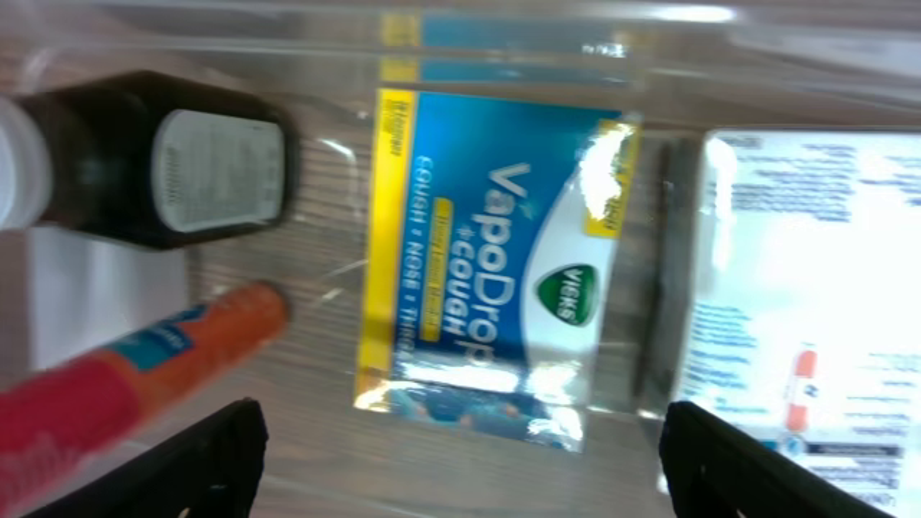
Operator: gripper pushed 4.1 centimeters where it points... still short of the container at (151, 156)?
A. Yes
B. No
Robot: A
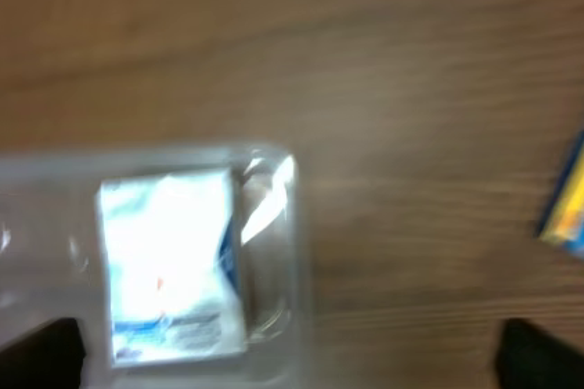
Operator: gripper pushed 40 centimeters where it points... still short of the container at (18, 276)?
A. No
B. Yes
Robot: A
